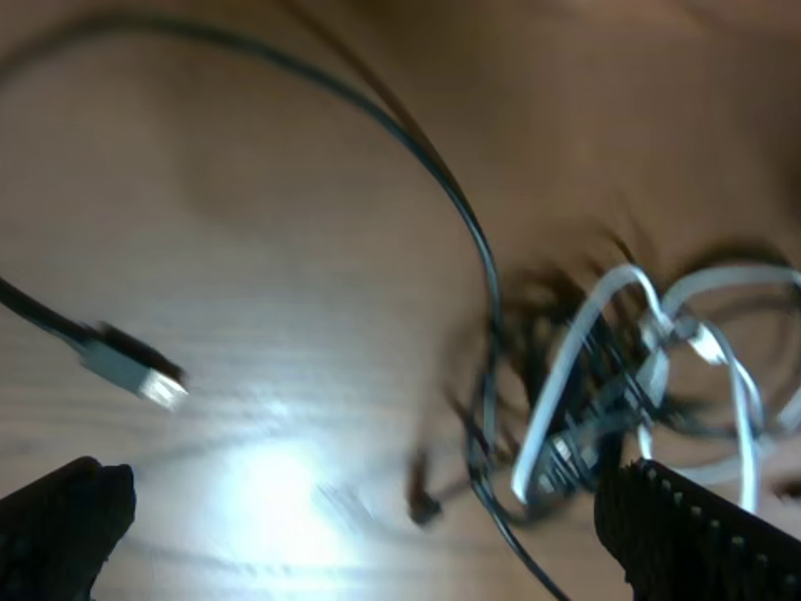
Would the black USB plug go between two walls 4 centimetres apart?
Yes.

